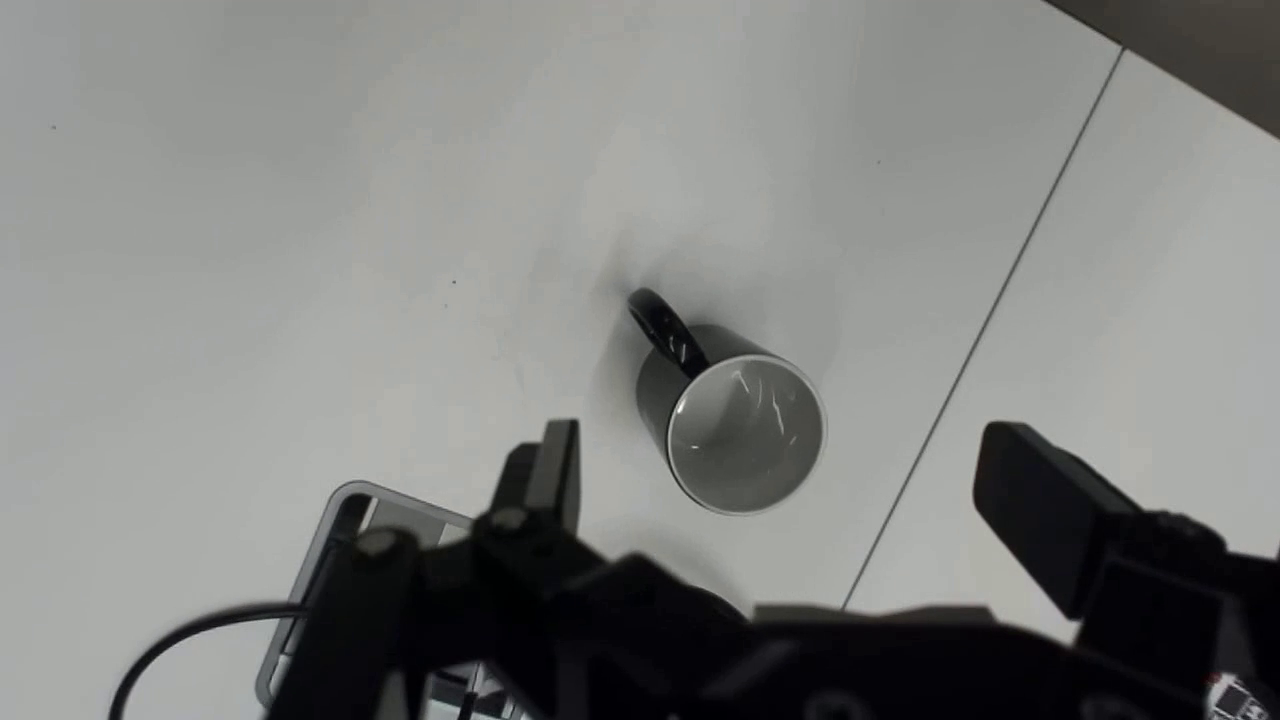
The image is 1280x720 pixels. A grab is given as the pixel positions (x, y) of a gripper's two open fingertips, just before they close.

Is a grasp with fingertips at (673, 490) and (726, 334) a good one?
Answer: Yes

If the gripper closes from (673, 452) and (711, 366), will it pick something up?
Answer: No

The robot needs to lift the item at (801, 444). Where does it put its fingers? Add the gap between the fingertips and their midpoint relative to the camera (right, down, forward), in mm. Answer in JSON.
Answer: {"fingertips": [[664, 481], [742, 334]], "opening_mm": 90, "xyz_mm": [33, 25, 393]}

